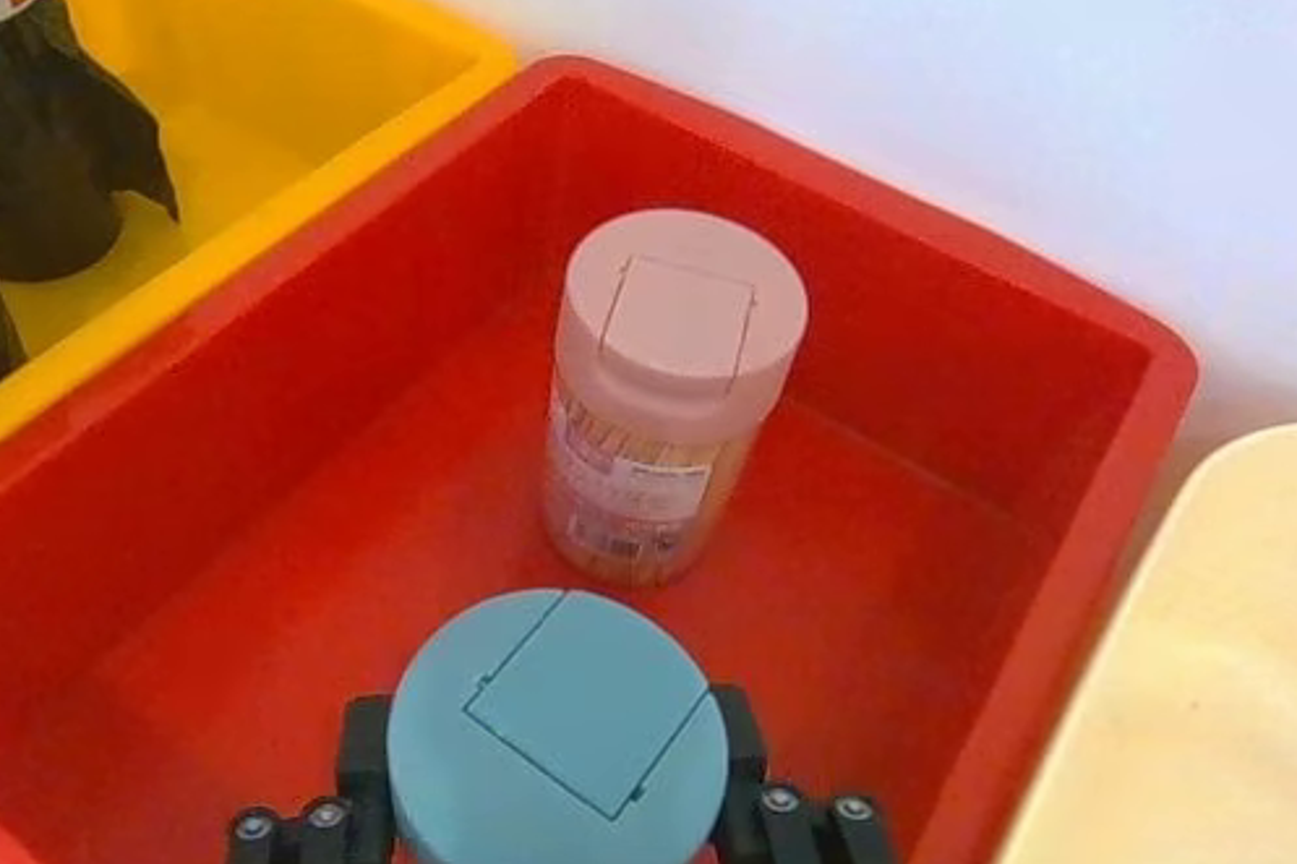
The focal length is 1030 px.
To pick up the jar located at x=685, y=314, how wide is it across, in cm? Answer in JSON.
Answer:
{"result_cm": 4.4}
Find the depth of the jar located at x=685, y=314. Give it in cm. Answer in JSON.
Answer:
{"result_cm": 20.4}
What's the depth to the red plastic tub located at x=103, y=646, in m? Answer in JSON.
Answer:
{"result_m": 0.235}
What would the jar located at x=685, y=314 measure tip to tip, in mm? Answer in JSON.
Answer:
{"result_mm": 89}
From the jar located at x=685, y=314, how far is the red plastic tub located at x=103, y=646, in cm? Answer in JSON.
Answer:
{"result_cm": 14.9}
